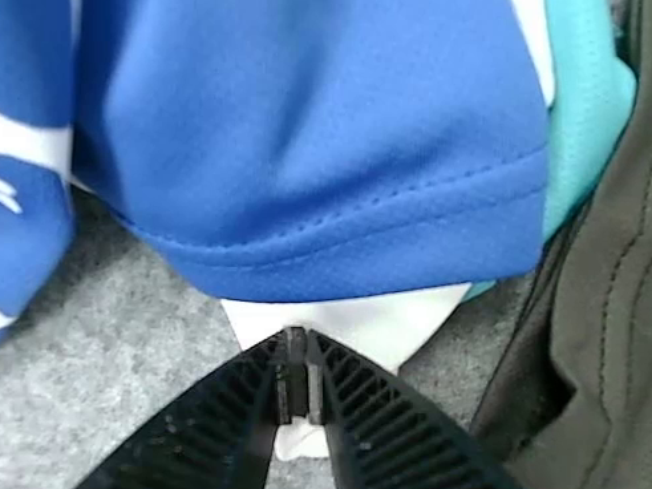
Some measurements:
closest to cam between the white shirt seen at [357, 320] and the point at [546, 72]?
point at [546, 72]
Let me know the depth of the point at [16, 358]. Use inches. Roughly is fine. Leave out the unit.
5
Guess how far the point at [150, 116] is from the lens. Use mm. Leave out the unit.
81
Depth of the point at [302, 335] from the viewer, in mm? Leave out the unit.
121
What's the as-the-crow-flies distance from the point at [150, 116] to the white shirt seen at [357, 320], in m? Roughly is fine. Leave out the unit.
0.06
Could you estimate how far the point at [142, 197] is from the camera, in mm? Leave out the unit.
91
